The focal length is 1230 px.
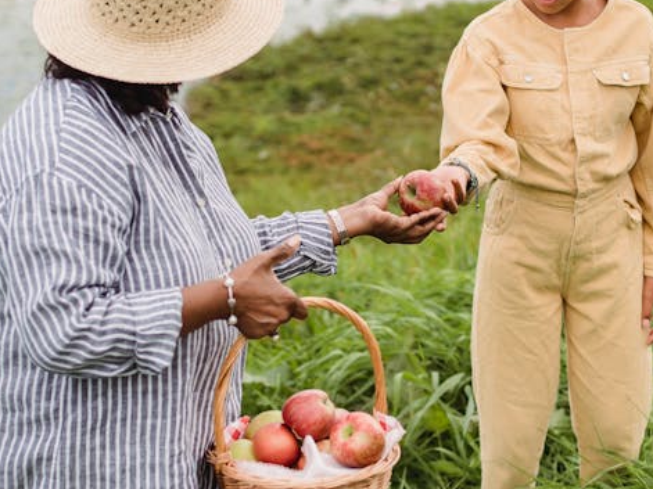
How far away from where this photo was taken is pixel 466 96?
263cm

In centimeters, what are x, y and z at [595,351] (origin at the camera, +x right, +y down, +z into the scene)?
(63, 25, 284)

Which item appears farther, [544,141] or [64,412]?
[544,141]

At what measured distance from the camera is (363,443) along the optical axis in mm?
2111

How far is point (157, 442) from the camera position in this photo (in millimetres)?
2042

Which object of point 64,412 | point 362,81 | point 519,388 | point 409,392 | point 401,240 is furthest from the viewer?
point 362,81

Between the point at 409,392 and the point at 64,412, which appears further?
the point at 409,392

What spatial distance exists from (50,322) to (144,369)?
0.54 ft

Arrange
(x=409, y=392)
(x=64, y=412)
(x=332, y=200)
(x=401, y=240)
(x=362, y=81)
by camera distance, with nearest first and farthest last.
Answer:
1. (x=64, y=412)
2. (x=401, y=240)
3. (x=409, y=392)
4. (x=332, y=200)
5. (x=362, y=81)

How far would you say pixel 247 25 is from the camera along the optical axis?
211 cm

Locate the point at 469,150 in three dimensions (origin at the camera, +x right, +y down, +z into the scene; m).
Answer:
(0.29, -0.19, 2.52)

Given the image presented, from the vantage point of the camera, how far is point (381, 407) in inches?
88.6

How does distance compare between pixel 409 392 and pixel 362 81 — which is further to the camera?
pixel 362 81

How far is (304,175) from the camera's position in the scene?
708cm

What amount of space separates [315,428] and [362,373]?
168 cm

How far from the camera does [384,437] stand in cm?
215

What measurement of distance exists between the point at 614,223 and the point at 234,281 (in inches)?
44.4

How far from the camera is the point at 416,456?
3.48 metres

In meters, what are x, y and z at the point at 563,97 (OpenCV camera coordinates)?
(0.51, -0.32, 2.65)

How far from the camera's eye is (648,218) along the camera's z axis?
9.38 feet

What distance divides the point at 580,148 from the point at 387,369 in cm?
134

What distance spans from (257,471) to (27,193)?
600 mm

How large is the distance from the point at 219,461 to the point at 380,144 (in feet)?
18.1
